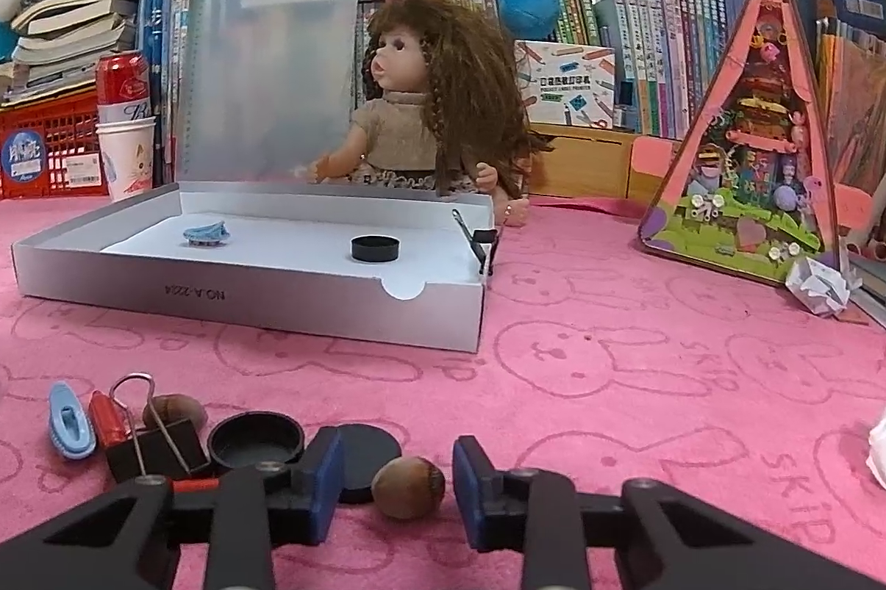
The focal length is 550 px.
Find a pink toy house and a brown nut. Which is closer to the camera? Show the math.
Pink toy house: pixel (753, 139), depth ≈ 36.3 cm
Brown nut: pixel (409, 486), depth ≈ 15.7 cm
Compare the depths: 15.7 < 36.3
Closer: brown nut
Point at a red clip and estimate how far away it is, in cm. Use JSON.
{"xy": [107, 419], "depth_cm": 18.1}
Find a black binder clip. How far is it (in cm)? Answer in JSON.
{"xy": [157, 444], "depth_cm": 16.7}
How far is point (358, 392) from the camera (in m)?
0.229
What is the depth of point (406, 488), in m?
0.157
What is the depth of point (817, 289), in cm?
30.3
